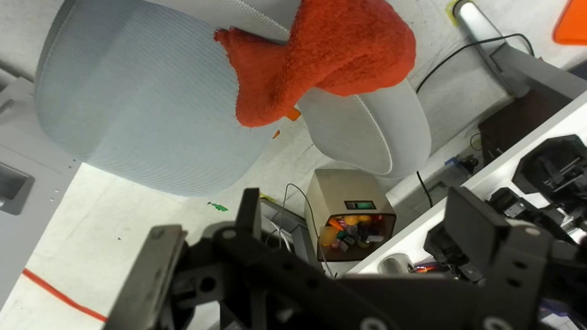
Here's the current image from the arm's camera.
straight-line distance the toy box at 345,187 to the spot at 471,126 = 0.58 m
camera-to-spot at 56,132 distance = 0.71 m
proximity winner the spot at 356,231 vs the spot at 575,171 = The spot at 575,171
lens-to-toy box at 345,187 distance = 1.37 m
the spot at 293,111 or the spot at 414,142 farther away = The spot at 293,111
